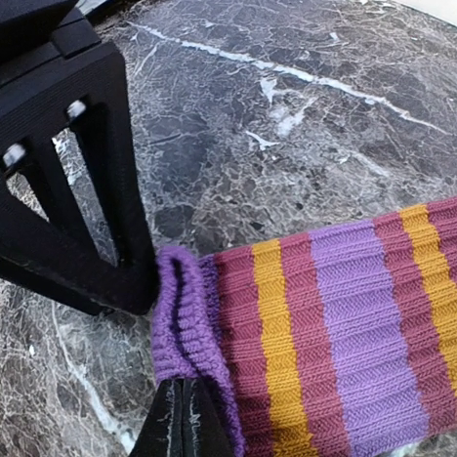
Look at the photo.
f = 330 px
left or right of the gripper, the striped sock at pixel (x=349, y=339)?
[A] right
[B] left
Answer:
[A]
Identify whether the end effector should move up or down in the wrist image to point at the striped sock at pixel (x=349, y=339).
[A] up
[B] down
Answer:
[A]
